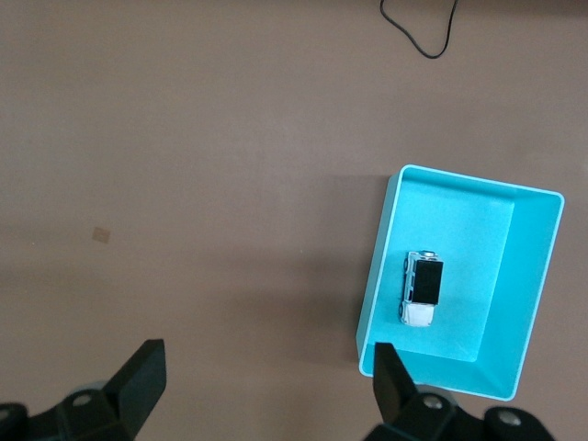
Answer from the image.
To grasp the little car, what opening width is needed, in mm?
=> 55 millimeters.
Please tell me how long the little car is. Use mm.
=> 120 millimeters.
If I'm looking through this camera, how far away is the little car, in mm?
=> 551 millimeters.
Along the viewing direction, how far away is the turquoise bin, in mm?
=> 591 millimeters.
